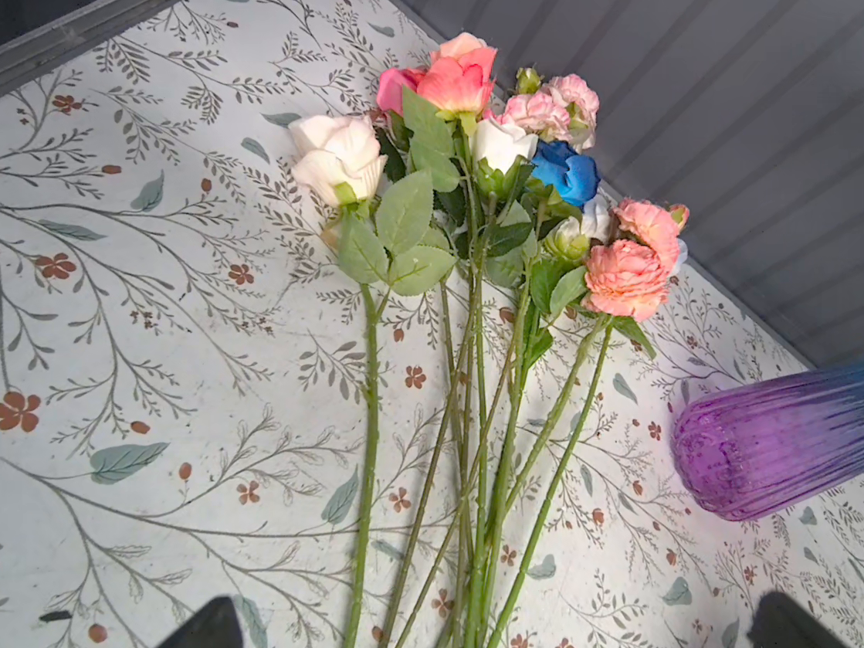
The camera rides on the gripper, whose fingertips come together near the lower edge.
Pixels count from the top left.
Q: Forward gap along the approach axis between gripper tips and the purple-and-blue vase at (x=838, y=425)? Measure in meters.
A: 0.236
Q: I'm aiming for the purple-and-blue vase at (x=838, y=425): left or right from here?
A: right
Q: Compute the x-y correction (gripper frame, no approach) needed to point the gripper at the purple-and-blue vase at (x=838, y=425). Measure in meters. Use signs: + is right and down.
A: 0.246, 0.136
